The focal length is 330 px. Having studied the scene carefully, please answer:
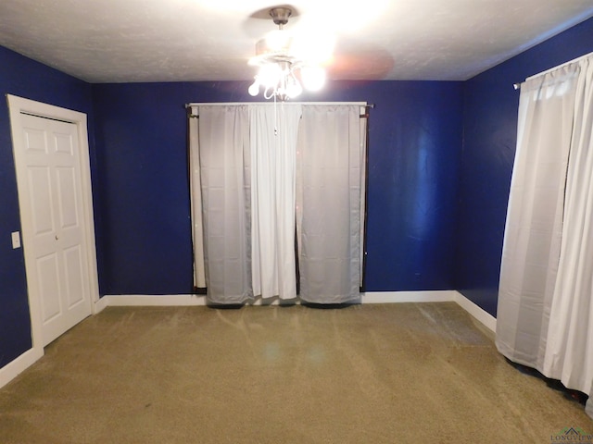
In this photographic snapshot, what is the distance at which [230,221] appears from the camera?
362 cm

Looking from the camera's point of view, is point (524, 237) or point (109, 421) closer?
point (109, 421)

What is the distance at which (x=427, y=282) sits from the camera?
3.96m

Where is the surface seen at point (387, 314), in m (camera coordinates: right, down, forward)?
(0.99, 1.01, 3.63)

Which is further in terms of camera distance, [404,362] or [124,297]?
[124,297]

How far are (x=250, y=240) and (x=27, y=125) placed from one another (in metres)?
2.21

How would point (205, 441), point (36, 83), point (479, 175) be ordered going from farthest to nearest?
point (479, 175) → point (36, 83) → point (205, 441)

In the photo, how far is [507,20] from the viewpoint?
2.15 m

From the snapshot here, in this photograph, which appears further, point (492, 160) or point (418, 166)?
point (418, 166)

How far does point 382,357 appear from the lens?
278 cm

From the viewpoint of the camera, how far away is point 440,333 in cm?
318

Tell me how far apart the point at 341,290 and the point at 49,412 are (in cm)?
267

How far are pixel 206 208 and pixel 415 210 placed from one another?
235cm

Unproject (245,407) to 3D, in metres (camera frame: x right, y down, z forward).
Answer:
(-0.34, 1.23, 2.21)

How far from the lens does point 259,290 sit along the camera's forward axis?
381 centimetres

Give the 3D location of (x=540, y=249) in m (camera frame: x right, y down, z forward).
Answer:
(1.75, 0.20, 2.41)

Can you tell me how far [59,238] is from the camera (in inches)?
125

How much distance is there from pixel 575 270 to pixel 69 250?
420cm

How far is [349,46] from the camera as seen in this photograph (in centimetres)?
257

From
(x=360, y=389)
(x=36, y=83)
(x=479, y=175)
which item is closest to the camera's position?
(x=360, y=389)

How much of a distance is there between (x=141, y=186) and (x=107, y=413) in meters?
2.34

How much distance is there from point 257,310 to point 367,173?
197 cm

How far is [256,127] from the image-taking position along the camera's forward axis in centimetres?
356
